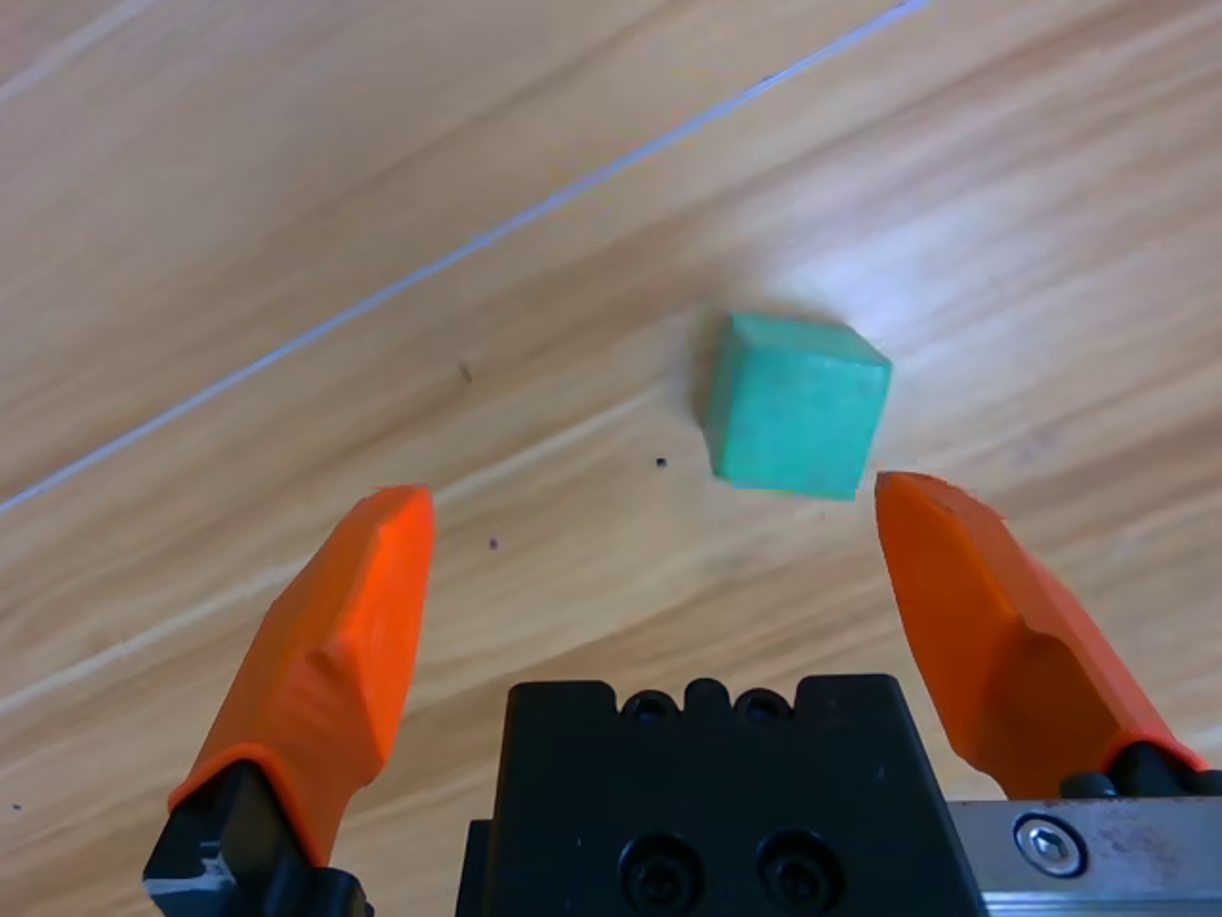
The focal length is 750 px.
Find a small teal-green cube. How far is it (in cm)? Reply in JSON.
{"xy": [799, 386], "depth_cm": 20.2}
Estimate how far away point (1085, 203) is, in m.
0.22
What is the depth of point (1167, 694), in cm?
28.3
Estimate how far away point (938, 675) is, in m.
0.12
